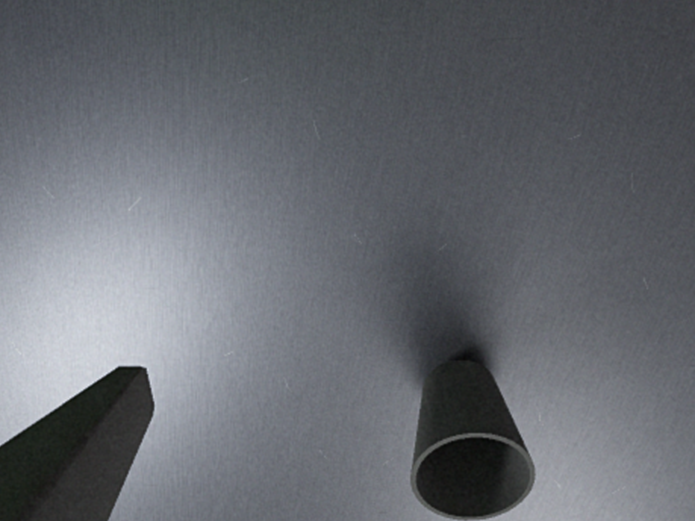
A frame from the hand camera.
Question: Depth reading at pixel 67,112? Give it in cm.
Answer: Pixel 67,112 sits about 34.7 cm away.

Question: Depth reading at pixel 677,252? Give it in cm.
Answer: Pixel 677,252 sits about 36.5 cm away.

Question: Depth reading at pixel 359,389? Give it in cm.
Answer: Pixel 359,389 sits about 42.8 cm away.

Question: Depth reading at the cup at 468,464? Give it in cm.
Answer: The cup at 468,464 sits about 40.0 cm away.

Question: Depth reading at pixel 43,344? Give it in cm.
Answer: Pixel 43,344 sits about 42.3 cm away.

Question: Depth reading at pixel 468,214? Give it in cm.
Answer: Pixel 468,214 sits about 36.2 cm away.

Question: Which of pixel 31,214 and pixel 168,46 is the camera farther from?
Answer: pixel 31,214

